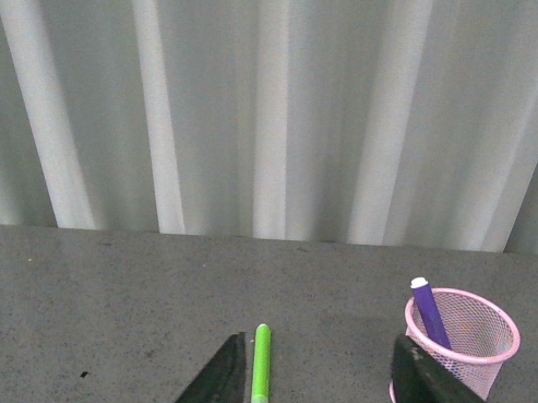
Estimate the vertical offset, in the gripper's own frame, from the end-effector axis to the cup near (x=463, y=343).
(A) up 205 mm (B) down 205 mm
(B) down 205 mm
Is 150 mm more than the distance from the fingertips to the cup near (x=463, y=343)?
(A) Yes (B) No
(B) No
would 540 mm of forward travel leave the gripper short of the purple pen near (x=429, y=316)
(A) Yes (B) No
(B) No
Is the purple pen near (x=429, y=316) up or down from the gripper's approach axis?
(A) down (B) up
(A) down
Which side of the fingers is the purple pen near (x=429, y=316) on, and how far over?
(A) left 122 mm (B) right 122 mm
(B) right 122 mm
